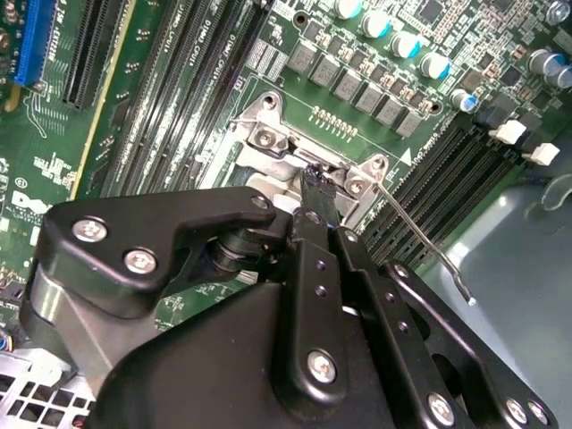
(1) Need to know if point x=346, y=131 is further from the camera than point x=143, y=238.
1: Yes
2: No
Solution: 1
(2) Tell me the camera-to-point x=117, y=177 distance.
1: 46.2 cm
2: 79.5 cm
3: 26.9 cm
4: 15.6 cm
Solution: 4
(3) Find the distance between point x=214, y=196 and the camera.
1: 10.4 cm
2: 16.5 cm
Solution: 1
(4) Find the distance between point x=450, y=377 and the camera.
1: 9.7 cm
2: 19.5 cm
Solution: 1
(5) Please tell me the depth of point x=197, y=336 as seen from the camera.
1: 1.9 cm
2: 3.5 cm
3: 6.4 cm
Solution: 3
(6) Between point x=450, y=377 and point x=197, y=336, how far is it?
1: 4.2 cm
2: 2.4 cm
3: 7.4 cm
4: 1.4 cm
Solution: 3
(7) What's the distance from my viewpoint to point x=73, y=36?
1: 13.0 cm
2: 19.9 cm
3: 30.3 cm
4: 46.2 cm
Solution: 1
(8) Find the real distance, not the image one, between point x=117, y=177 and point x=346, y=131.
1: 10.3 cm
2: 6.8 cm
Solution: 1
